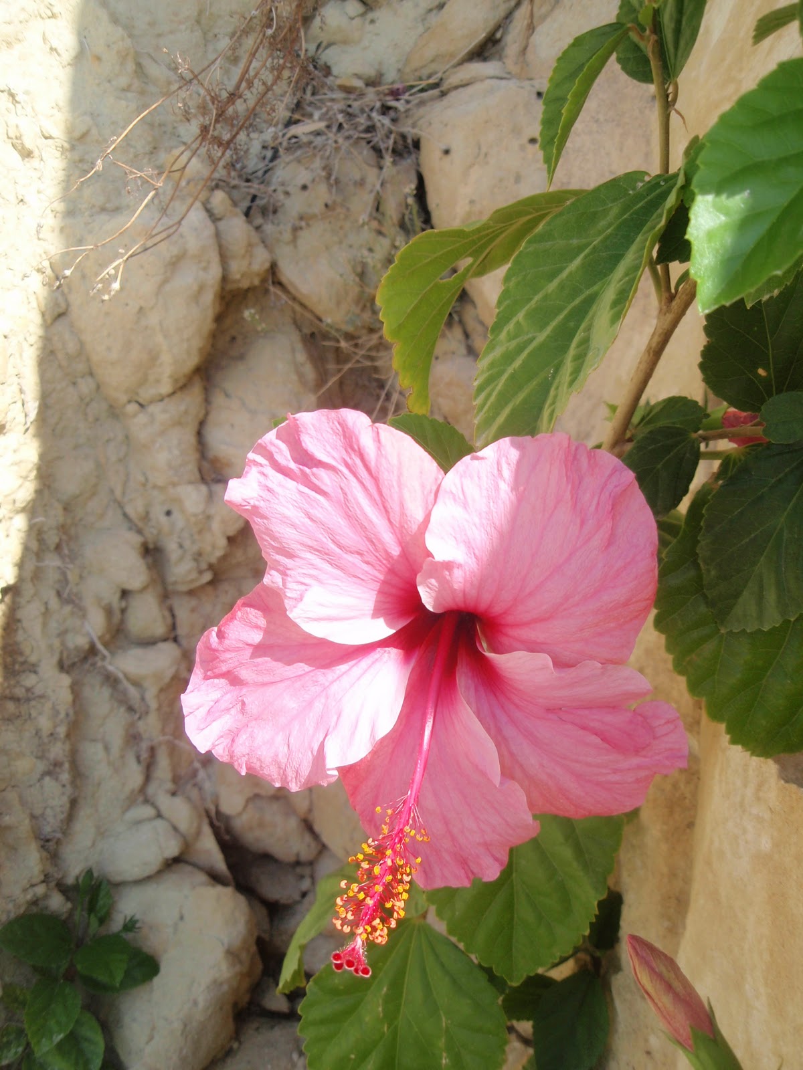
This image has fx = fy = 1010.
In real life, the pollen-covered stamen at (390, 848) is about 0.098 m long.
The longest visible dimension of the large dark green leaf at (567, 302) is 0.081 m.
